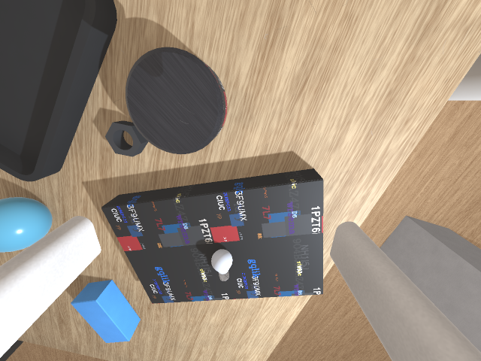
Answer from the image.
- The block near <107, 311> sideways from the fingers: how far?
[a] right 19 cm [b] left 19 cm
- b
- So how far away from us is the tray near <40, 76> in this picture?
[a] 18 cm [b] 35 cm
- a
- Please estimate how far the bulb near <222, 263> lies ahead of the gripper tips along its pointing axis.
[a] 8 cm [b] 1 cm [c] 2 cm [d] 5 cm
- a
